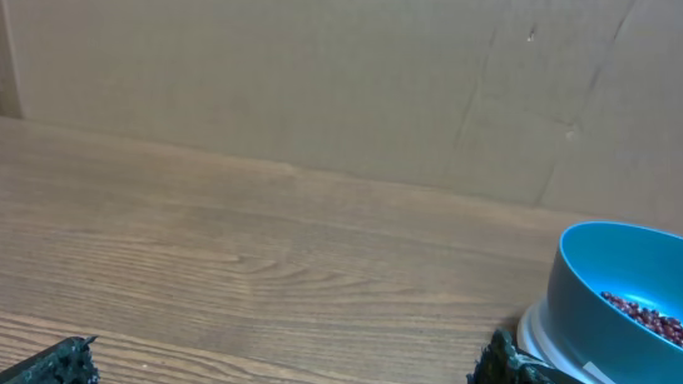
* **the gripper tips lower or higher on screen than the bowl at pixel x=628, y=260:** Lower
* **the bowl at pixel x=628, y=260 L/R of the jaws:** Right
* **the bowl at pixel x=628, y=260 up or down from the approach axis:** Down
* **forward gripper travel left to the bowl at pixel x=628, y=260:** 22.0 centimeters
